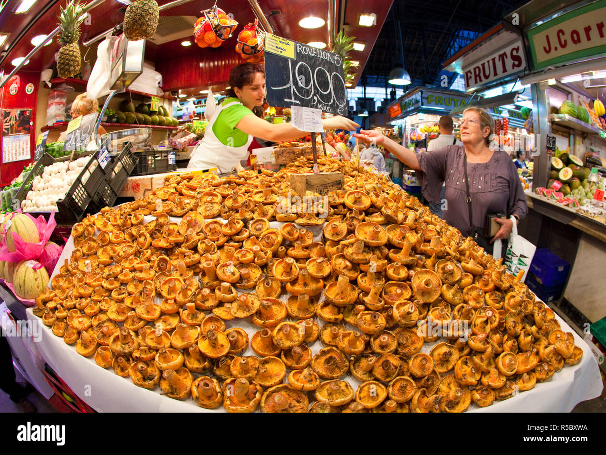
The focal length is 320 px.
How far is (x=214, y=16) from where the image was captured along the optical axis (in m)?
3.27

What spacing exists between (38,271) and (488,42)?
603 cm

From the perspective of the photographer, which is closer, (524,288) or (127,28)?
(524,288)

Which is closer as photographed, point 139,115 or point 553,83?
point 553,83

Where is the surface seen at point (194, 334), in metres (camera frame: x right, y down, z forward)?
(-0.41, 0.41, 1.21)

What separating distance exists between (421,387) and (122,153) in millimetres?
2582

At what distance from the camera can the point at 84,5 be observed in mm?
3903

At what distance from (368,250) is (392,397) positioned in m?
0.56

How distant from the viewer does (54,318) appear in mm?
1559

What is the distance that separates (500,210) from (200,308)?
8.16 feet

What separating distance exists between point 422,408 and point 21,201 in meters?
3.40

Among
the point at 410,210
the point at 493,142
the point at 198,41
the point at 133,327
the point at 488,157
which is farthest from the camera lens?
the point at 493,142

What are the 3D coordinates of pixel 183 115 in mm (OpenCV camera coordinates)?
(-3179, -2958, 8525)

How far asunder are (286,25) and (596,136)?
5280mm

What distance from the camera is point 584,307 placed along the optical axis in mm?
3563

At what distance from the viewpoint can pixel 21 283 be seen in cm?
186

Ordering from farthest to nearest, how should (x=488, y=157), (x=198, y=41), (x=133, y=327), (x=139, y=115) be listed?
(x=139, y=115)
(x=198, y=41)
(x=488, y=157)
(x=133, y=327)

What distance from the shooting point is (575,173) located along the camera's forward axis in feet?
14.0

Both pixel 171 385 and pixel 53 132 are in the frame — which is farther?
pixel 53 132

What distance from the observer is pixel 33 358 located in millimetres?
1840

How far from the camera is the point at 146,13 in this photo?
9.83ft

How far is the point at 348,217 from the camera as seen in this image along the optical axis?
153cm

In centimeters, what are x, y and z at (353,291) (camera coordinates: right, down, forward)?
(20, 25, 127)
